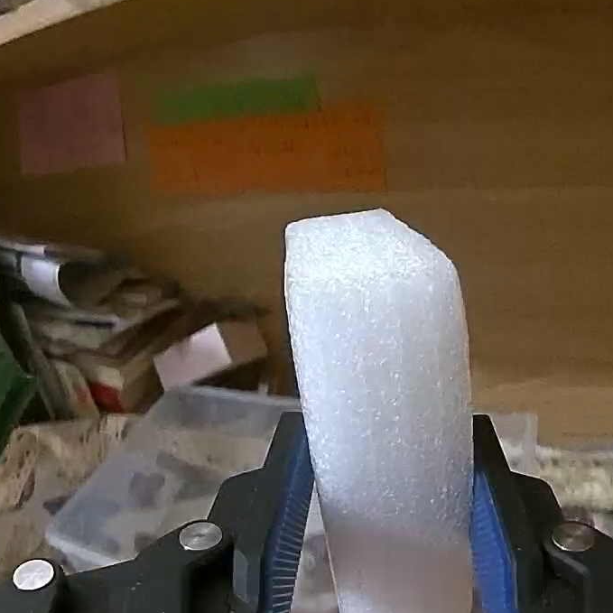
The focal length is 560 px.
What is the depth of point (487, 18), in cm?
35.2
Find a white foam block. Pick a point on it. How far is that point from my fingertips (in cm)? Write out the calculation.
Where the fingertips would meet: pixel (391, 450), depth ≈ 12.9 cm
White foam block: pixel (386, 421), depth ≈ 9.4 cm
Ahead = object depth - fingertip depth = 9.4 - 12.9 = -3.5 cm
Right of the fingertips ≈ -0.1 cm
Down from the fingertips ≈ -1.5 cm
Straight-line distance = sqrt(ahead^2 + right^2 + down^2) = sqrt((-3.5)^2 + (-0.1)^2 + (-1.5)^2) = 3.8 cm
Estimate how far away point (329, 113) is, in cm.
40.7
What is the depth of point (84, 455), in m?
0.371
